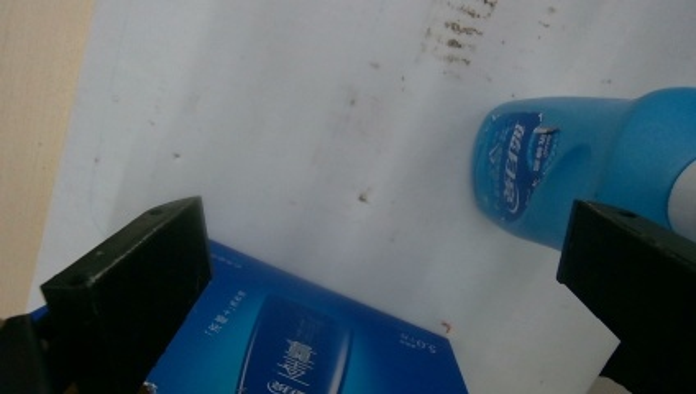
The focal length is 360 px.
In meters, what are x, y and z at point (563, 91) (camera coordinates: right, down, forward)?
(0.163, -0.081, 0.268)

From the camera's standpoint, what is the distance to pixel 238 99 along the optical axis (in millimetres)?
281

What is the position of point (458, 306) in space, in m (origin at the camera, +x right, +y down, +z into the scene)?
(0.095, 0.094, 0.307)

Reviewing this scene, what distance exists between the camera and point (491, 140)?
0.239 meters

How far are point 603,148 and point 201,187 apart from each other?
0.895 feet

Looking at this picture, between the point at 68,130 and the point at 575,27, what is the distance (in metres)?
0.405

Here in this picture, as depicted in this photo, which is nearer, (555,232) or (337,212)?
(555,232)

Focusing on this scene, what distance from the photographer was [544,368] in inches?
12.44

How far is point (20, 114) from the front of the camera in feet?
0.965

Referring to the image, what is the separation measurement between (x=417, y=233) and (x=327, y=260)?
0.079 m

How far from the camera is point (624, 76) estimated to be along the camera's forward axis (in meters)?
0.264

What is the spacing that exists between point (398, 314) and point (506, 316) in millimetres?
93

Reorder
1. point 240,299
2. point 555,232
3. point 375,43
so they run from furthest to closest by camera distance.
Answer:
point 375,43 → point 240,299 → point 555,232

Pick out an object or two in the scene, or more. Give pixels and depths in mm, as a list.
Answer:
- box [312,337]: 231 mm
- bottle [575,164]: 147 mm

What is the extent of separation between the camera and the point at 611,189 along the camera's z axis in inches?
4.91

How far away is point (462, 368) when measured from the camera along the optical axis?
0.318m

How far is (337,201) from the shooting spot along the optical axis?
293mm

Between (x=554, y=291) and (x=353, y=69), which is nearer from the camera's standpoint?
(x=353, y=69)
